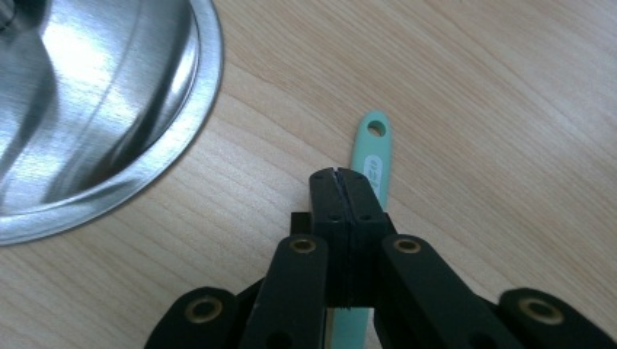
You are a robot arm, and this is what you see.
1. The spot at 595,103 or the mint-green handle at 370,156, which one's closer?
I'd say the mint-green handle at 370,156.
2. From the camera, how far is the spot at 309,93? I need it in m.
Roughly 0.13 meters from the viewpoint.
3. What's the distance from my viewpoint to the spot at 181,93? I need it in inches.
Roughly 5 inches from the viewpoint.
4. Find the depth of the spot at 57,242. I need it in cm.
10 centimeters.
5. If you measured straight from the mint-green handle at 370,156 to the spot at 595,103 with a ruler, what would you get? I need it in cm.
It comes to 12 centimeters.
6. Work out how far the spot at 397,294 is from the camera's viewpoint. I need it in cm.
About 6 centimeters from the camera.
